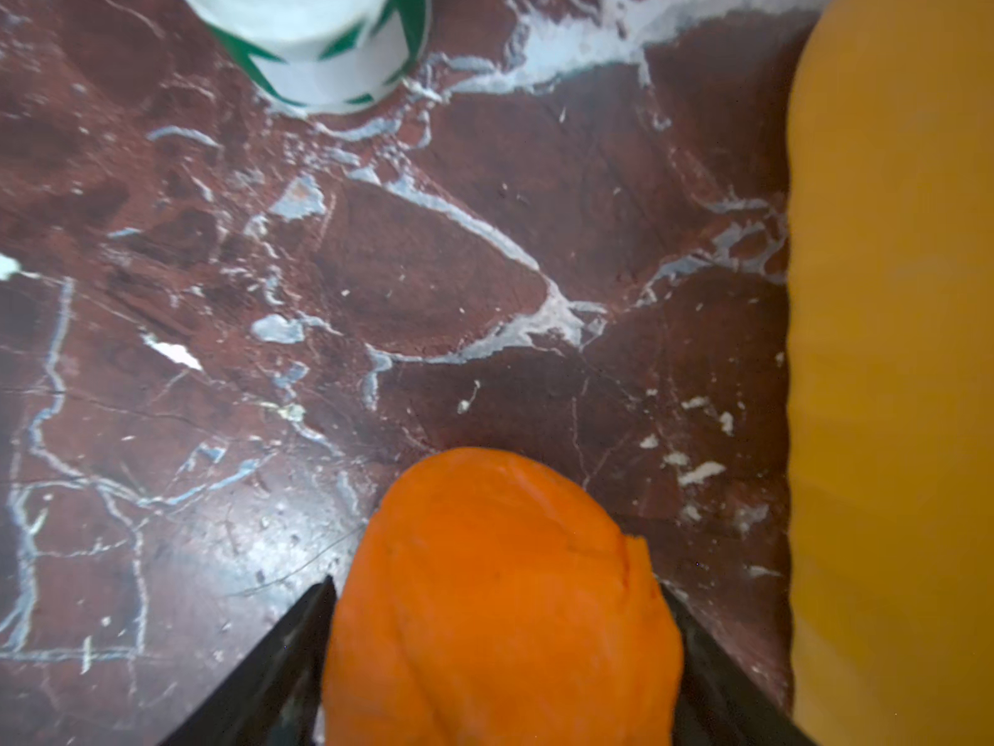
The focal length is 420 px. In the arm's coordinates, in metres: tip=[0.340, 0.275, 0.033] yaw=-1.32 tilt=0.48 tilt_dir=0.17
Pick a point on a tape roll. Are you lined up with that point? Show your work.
Tape roll: at (316, 43)
Spot straight below the gripper: (483, 565)
Gap right in the picture ~ -0.036 m
Gap up in the picture ~ 0.109 m
Picture right, in the arm's axes = (cos(yaw), sin(yaw)) = (cos(-1.32), sin(-1.32)) = (0.248, -0.969)
Picture up, in the arm's axes = (-sin(yaw), cos(yaw)) = (0.969, 0.248)
Move = gap right * picture right + gap up * picture up = -0.036 * (0.248, -0.969) + 0.109 * (0.969, 0.248) = (0.097, 0.062) m
Goal = tip + move = (0.340, 0.275) + (0.097, 0.062) = (0.437, 0.337) m
Length of the move = sqrt(0.097**2 + 0.062**2) = 0.115 m
Lined up (within 0.02 m)? 0.115 >= 0.02, so no
